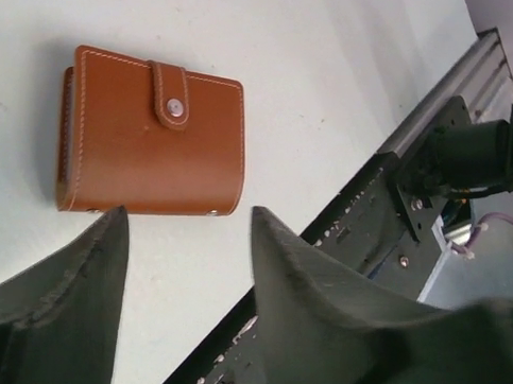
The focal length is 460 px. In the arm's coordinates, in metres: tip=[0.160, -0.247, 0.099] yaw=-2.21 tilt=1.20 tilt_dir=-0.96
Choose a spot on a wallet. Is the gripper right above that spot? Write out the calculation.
Wallet: at (152, 115)
Spot straight below the gripper: (71, 230)
Gap right in the picture: about 0.029 m
Gap up in the picture: about 0.056 m
Picture right, in the arm's axes = (cos(yaw), sin(yaw)) = (cos(-2.21), sin(-2.21)) = (-0.597, -0.803)
Picture up, in the arm's axes = (-sin(yaw), cos(yaw)) = (0.803, -0.597)
Move = gap right * picture right + gap up * picture up = 0.029 * (-0.597, -0.803) + 0.056 * (0.803, -0.597) = (0.028, -0.057) m
Goal = tip + move = (0.160, -0.247) + (0.028, -0.057) = (0.188, -0.304) m
Length of the move = sqrt(0.028^2 + (-0.057)^2) = 0.064 m
Lined up (within 0.02 m)? 0.064 >= 0.02, so no
